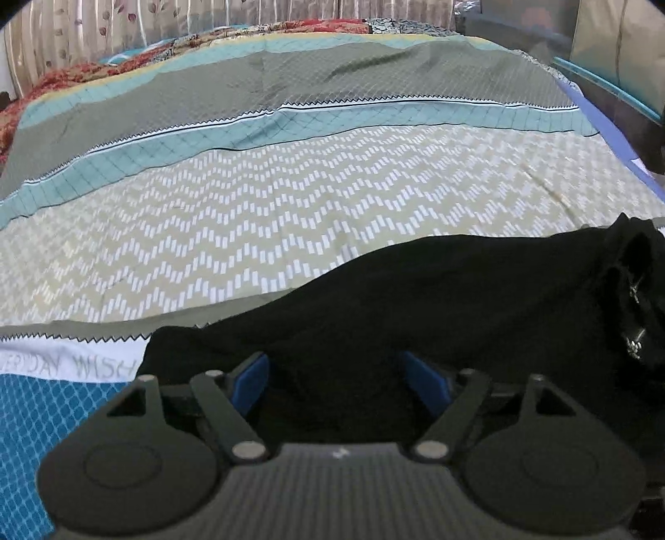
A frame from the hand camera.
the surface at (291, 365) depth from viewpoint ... 16 cm.
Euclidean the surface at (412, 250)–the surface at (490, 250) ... 6 cm.
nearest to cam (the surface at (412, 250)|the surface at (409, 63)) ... The surface at (412, 250).
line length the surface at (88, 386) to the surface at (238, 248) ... 18 cm.
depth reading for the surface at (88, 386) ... 17 cm.
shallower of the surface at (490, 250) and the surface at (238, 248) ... The surface at (490, 250).
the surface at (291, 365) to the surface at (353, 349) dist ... 3 cm.
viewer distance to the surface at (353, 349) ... 16 cm.
